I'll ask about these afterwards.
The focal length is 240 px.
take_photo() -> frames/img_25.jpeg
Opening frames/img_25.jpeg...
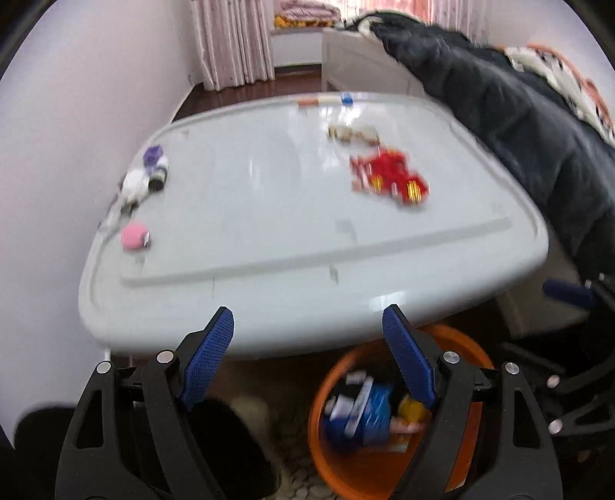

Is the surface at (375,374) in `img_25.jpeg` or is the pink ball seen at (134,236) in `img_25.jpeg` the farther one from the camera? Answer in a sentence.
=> Checking the surface at (375,374) in `img_25.jpeg` against the pink ball seen at (134,236) in `img_25.jpeg`, the farther from the camera turns out to be the surface at (375,374) in `img_25.jpeg`.
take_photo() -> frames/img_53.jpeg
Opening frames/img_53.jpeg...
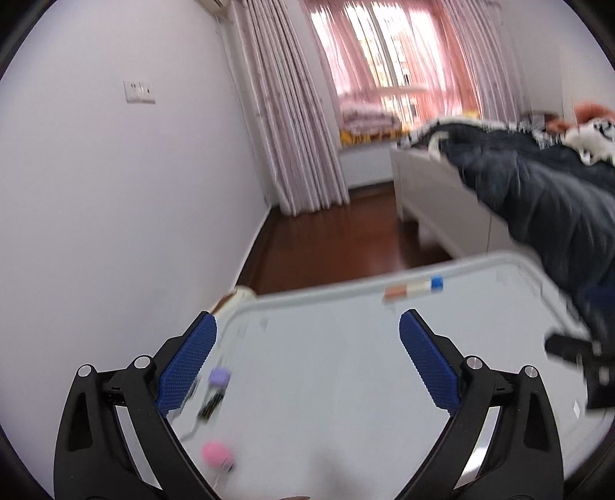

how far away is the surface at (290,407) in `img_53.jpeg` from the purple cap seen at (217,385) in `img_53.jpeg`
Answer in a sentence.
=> The purple cap seen at (217,385) in `img_53.jpeg` and the surface at (290,407) in `img_53.jpeg` sit about 121 mm from each other.
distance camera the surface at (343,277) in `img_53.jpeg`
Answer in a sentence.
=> As far as I can tell, the surface at (343,277) in `img_53.jpeg` is 1168 mm from the camera.
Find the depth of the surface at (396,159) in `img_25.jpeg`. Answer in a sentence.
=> Measured from the camera, the surface at (396,159) in `img_25.jpeg` is 281 mm away.
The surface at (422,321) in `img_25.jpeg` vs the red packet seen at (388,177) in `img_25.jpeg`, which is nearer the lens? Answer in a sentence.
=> Out of the surface at (422,321) in `img_25.jpeg` and the red packet seen at (388,177) in `img_25.jpeg`, closest to the camera is the surface at (422,321) in `img_25.jpeg`.
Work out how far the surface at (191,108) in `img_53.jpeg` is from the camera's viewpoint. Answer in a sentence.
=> The distance between the lens and the surface at (191,108) in `img_53.jpeg` is 871 mm.
